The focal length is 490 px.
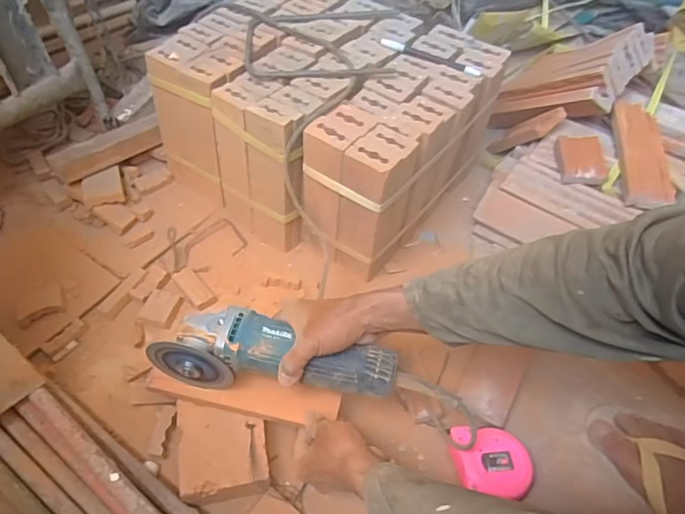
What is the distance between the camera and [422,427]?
2.045 ft

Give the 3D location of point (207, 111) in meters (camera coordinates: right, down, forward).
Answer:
(-0.193, -0.202, 0.700)

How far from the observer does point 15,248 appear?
74.8 cm

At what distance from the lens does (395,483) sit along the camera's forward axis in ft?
1.295

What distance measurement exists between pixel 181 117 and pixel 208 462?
19.63 inches

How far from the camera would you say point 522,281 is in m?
0.429

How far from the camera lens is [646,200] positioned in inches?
29.98

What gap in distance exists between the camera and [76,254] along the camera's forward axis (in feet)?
2.473

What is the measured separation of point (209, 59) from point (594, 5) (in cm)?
96.8

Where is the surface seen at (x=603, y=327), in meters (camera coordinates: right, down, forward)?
(0.207, 0.059, 0.410)

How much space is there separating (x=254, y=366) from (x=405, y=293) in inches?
7.23

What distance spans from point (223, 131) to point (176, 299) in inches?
9.89

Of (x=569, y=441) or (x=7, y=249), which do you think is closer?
(x=569, y=441)

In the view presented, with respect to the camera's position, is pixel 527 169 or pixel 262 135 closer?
pixel 262 135

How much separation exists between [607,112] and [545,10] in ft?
1.440

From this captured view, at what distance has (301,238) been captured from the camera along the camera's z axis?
80.0 centimetres

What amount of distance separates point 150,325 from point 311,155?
0.330m

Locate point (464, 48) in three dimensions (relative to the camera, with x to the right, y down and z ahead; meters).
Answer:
(0.175, -0.302, 0.765)

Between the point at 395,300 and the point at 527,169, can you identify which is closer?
the point at 395,300

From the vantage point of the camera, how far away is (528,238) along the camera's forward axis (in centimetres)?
79.7

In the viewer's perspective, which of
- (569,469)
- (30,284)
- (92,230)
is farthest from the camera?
(92,230)

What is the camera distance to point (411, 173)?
25.65 inches

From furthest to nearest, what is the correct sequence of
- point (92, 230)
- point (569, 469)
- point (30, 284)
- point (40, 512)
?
1. point (92, 230)
2. point (30, 284)
3. point (569, 469)
4. point (40, 512)
